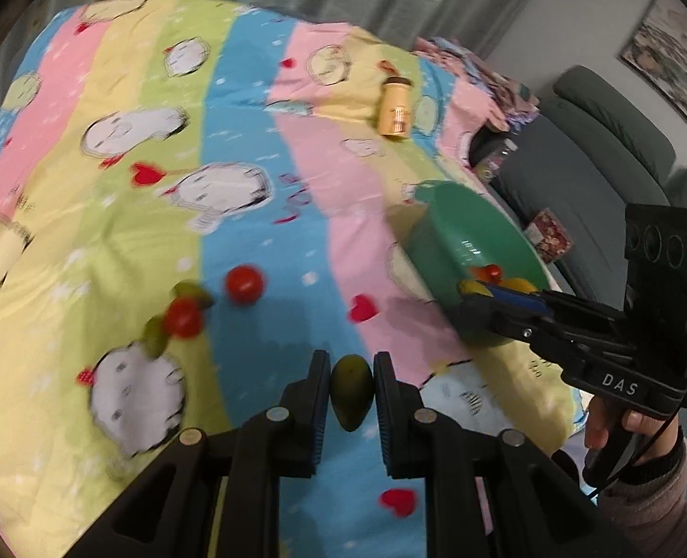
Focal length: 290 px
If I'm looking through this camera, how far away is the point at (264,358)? 0.198 m
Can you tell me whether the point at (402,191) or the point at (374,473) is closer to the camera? the point at (374,473)
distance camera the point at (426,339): 0.236 m
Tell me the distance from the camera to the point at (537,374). 0.294 m
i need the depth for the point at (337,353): 0.220 m
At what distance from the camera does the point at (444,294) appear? 0.245 m
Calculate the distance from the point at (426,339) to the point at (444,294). 0.044 m
